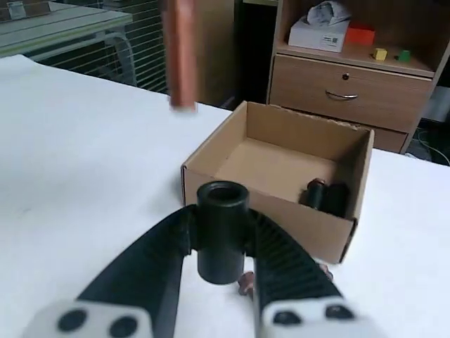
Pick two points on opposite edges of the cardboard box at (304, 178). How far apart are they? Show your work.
Real size ≈ 15.1 cm
Edges: (205, 141), (361, 200)
Apparent size = √((361 - 205)² + (200 - 141)²) = 167 px
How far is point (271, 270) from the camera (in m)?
0.094
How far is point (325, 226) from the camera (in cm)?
25.1
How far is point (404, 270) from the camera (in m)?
0.264
